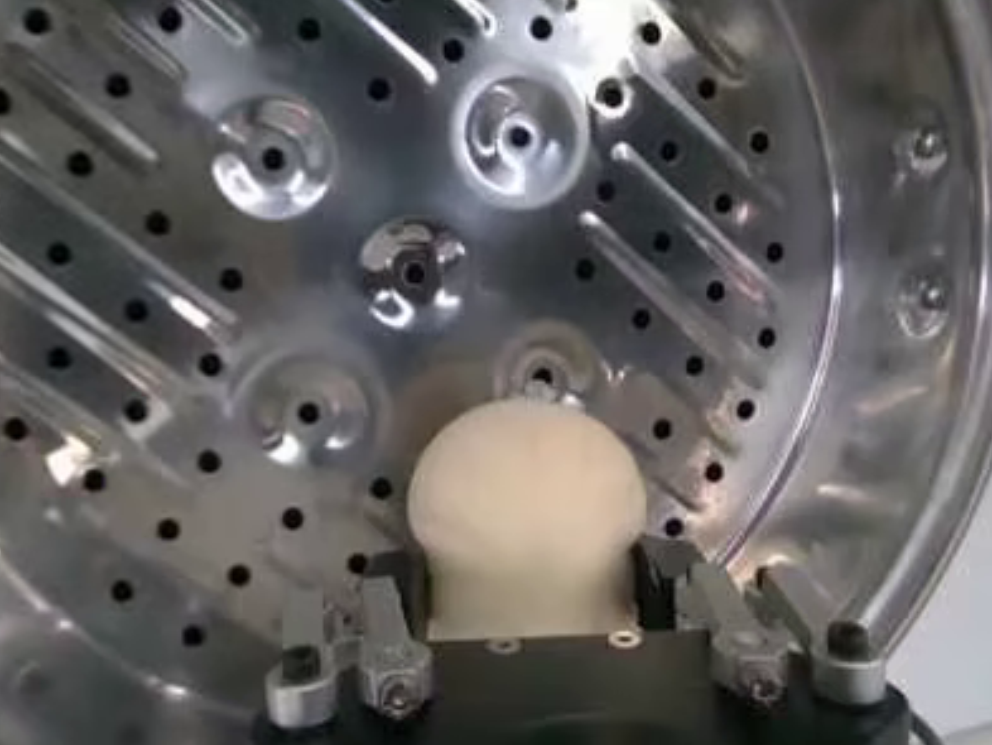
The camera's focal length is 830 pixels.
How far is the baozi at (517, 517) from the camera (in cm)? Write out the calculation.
Real span ≈ 6.6 cm
Opposite edges: (410, 525), (644, 509)
Apparent span = √((644 - 410)² + (525 - 509)²) = 235 px
Distance from the camera = focal length · real span / apparent span = 830 · 6.6 / 235 = 23.3 cm
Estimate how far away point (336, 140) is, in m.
0.232
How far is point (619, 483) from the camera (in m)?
0.232
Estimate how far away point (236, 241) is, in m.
0.230
